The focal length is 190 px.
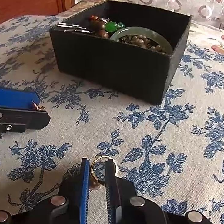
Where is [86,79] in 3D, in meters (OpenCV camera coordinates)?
(-0.027, -0.036, 0.202)

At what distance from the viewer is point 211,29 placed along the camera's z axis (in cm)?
103.8

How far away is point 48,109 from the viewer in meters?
0.176

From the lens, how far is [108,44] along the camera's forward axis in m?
0.155

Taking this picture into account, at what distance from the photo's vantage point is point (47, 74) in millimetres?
214

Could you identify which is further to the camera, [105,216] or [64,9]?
[64,9]

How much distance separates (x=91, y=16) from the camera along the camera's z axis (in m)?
0.225

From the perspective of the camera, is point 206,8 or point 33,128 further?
point 206,8

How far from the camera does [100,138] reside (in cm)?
15.4

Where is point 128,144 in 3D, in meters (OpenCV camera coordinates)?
(0.013, 0.026, 0.150)

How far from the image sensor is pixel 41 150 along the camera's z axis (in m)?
0.145

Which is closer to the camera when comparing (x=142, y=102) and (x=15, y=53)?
(x=142, y=102)

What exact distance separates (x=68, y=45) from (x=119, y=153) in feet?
0.382

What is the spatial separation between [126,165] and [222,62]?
219 mm

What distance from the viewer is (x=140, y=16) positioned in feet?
0.781

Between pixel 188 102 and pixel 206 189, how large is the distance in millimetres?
92

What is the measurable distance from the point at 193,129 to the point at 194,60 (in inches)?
4.79
